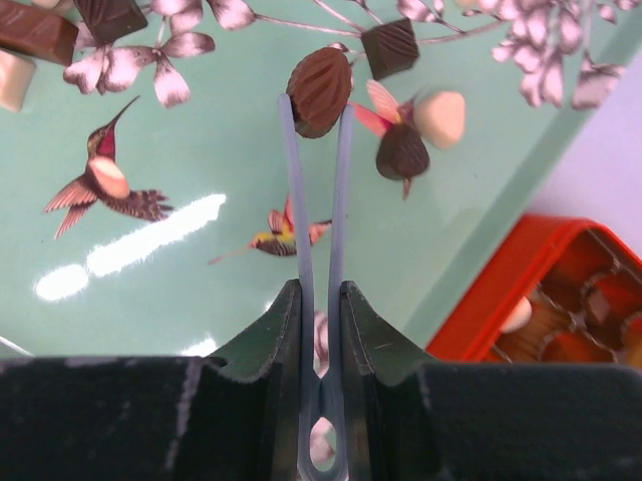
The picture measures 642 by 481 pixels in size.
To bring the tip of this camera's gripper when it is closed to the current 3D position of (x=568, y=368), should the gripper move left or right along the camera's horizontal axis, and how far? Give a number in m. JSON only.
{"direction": "right", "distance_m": 0.022}

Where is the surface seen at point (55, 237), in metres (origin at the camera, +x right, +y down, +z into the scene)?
(-0.143, -0.003, 0.205)

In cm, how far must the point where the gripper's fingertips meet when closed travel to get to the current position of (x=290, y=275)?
8.7

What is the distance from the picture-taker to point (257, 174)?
22.3 cm

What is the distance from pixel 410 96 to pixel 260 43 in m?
0.092

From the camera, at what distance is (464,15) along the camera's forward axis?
23.6cm

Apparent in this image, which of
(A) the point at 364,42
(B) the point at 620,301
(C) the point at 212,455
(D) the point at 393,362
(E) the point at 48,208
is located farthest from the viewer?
(B) the point at 620,301

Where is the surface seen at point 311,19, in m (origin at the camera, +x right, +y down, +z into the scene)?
(-0.008, -0.125, 0.217)

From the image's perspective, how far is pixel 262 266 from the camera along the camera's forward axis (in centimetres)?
23.0

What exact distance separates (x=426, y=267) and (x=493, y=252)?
41mm

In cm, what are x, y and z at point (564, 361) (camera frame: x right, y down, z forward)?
(15.1, 7.5, 24.5)

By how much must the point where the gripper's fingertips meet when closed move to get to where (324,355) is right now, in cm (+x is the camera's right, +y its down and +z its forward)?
(0.1, 5.4, 9.7)

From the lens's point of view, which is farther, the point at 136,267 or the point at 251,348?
the point at 136,267

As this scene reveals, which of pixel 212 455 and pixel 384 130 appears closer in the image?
pixel 212 455

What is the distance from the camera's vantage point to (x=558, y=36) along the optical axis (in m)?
0.252

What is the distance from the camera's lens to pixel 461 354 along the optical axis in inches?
8.49

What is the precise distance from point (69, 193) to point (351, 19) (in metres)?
0.181

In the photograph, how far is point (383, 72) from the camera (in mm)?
223

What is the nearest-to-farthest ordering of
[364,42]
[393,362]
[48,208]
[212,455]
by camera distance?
[212,455] → [393,362] → [48,208] → [364,42]

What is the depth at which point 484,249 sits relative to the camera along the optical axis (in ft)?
0.816

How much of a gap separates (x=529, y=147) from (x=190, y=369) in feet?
0.910

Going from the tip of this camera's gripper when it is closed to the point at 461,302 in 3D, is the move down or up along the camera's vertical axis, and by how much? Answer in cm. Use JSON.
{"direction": "down", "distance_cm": 2.0}

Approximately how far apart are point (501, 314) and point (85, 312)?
0.744ft

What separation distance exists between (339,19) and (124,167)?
144 millimetres

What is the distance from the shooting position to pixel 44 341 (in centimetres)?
21.1

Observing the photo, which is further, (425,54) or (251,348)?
(425,54)

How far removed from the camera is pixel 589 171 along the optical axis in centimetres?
27.6
